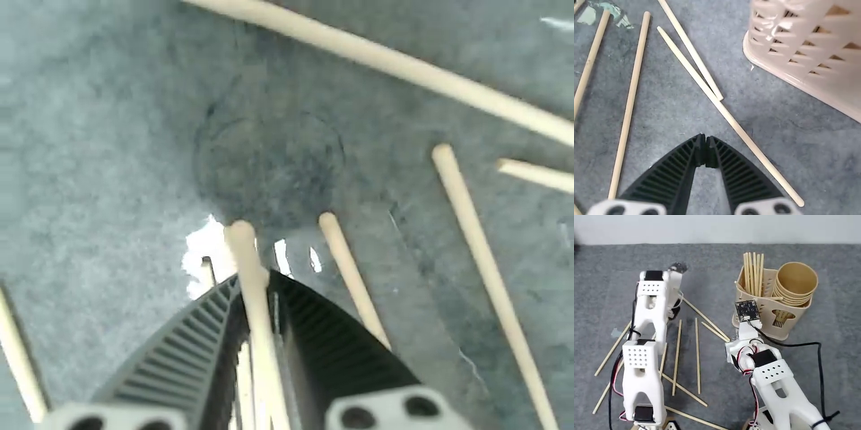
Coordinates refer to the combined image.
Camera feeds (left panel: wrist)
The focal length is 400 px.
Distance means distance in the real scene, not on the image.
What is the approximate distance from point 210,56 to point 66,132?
49 millimetres

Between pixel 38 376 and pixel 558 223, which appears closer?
pixel 558 223

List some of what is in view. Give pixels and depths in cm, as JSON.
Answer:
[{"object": "wooden chopstick", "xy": [243, 249], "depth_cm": 12.6}]

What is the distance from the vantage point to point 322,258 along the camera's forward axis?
0.14 m

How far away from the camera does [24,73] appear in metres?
0.11

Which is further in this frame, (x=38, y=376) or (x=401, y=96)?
(x=38, y=376)

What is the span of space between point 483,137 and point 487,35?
0.03 m

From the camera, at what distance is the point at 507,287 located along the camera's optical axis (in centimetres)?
14.9

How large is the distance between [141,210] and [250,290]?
4.6 centimetres

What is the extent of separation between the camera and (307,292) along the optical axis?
116 millimetres

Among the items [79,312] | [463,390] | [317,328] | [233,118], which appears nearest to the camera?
[317,328]

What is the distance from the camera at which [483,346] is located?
0.16m

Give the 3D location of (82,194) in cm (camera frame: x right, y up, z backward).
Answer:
(-6.5, 0.7, -13.0)

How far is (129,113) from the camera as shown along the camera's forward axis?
0.390ft

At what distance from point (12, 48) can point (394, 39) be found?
10.5 centimetres

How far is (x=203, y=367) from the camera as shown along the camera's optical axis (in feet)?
0.28

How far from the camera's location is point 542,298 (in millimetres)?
151

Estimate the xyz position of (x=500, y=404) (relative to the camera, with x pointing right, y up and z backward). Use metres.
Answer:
(0.093, -0.082, -0.175)
